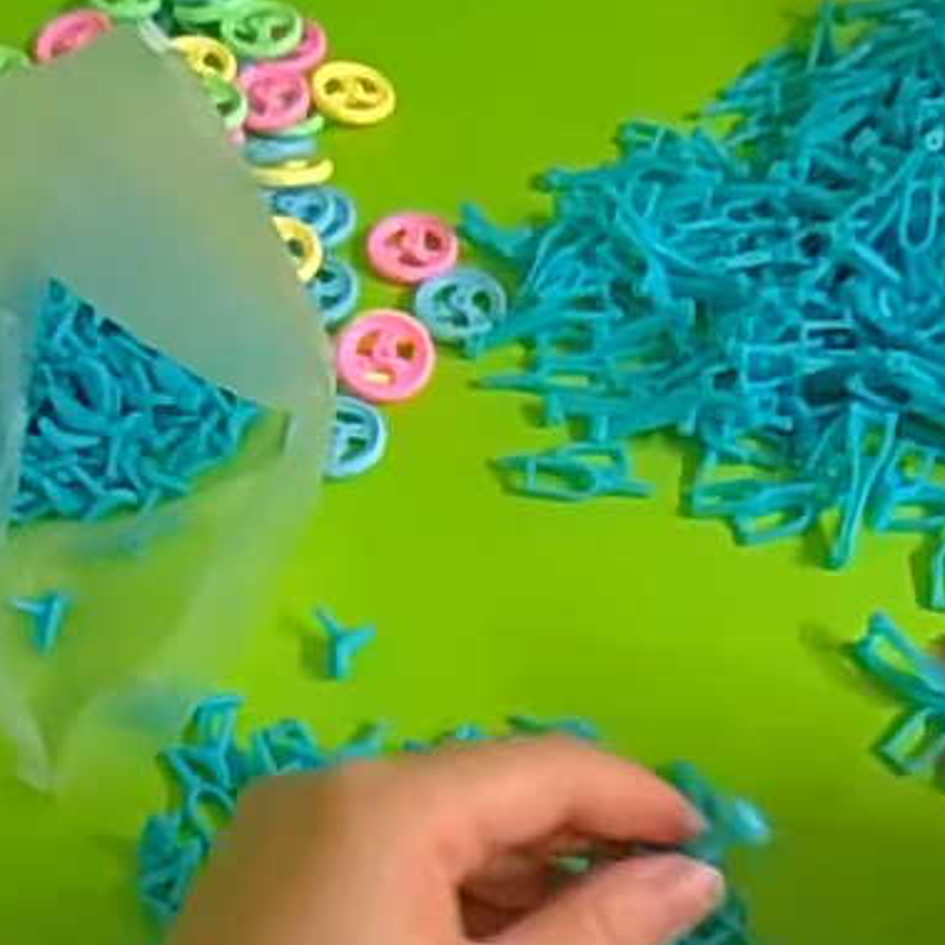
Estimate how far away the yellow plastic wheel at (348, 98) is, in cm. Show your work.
Edge pixels: (311, 94), (396, 94)
Real span ≈ 2.9 cm
Span in pixels = 396 − 311 = 85 px
Focal length ≈ 1530 px
Depth = focal length × real span ÷ span in pixels = 1530 × 2.9 ÷ 85 = 52.2 cm
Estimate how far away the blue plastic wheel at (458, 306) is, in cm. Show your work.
Edge pixels: (411, 306), (505, 306)
Real span ≈ 2.9 cm
Span in pixels = 505 − 411 = 94 px
Depth = focal length × real span ÷ span in pixels = 1530 × 2.9 ÷ 94 = 47.2 cm
